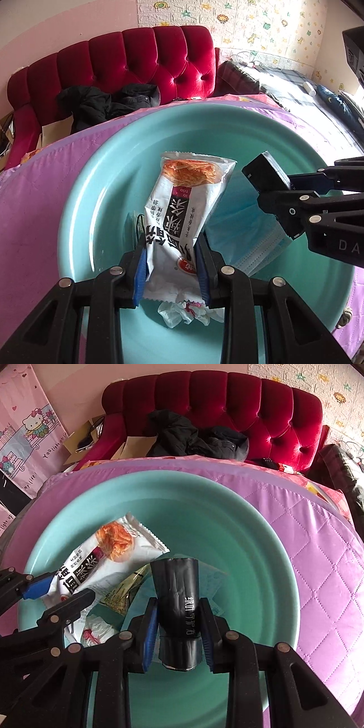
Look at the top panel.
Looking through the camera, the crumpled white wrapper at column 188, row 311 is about 11.9 centimeters away.
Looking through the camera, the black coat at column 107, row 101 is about 68.4 centimeters away.
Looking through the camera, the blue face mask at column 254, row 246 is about 15.3 centimeters away.
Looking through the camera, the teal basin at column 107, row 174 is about 14.1 centimeters away.
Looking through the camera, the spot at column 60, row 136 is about 67.0 centimeters away.
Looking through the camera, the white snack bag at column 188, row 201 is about 12.5 centimeters away.
